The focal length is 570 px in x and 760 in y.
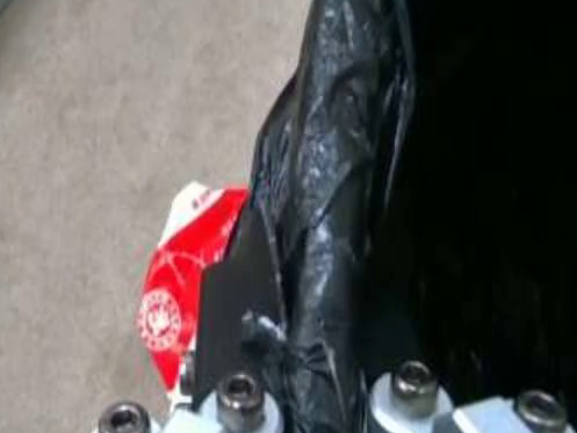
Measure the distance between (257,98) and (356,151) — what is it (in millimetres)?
535

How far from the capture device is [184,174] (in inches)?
23.38

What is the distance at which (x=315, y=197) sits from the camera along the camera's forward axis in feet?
0.382

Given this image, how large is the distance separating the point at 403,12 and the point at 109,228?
18.69 inches

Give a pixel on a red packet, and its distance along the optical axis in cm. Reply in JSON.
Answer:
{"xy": [184, 284], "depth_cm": 45.9}

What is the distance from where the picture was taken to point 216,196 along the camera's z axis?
0.488 m

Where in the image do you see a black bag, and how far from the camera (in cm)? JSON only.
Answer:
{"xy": [337, 186], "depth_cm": 11.7}

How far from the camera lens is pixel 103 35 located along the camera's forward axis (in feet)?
2.380

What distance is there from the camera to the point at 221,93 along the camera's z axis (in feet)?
2.144

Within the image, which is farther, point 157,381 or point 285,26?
point 285,26

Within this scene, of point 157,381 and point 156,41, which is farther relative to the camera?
point 156,41

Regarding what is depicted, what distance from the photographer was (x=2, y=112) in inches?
26.20

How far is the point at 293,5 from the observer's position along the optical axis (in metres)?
0.727

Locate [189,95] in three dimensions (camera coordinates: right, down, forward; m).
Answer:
(-0.114, -0.104, 0.655)

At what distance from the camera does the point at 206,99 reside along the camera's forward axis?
0.650 meters

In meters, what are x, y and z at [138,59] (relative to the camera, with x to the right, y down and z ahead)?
(-0.185, -0.145, 0.696)

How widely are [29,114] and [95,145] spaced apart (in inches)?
4.18

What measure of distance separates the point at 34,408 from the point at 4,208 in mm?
198

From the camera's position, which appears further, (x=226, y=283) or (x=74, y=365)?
(x=74, y=365)
